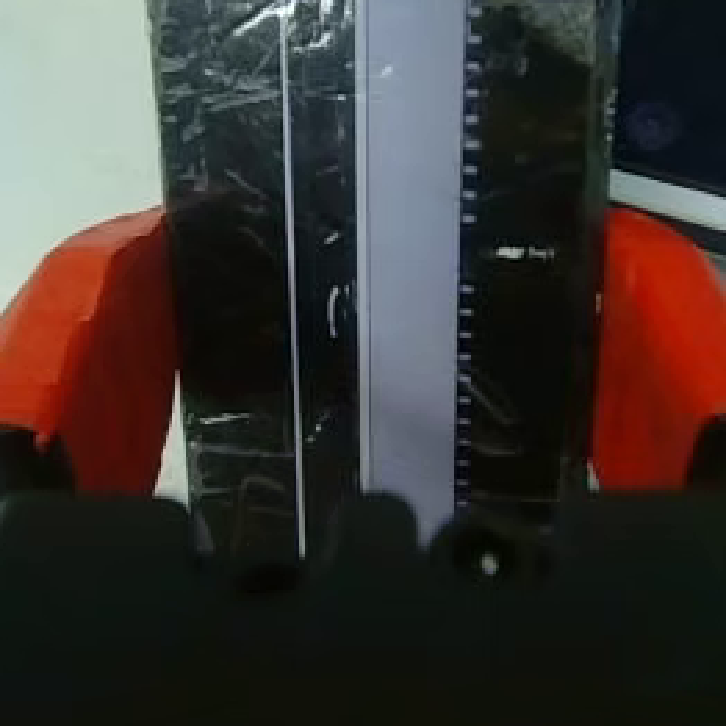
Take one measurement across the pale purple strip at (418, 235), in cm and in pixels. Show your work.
Actual size: about 1.3 cm
Edges: (356, 235), (461, 235)
Size in pixels = 461 - 356 = 105 px
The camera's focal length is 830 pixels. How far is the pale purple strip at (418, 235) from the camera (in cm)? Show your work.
Distance from the camera = focal length * actual size / size in pixels = 830 * 1.3 / 105 = 10.3 cm
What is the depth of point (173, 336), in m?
0.116
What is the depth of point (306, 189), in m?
0.106
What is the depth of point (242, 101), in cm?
10.5
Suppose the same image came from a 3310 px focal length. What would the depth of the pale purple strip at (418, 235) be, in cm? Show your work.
Distance from the camera = focal length * actual size / size in pixels = 3310 * 1.3 / 105 = 41.0 cm
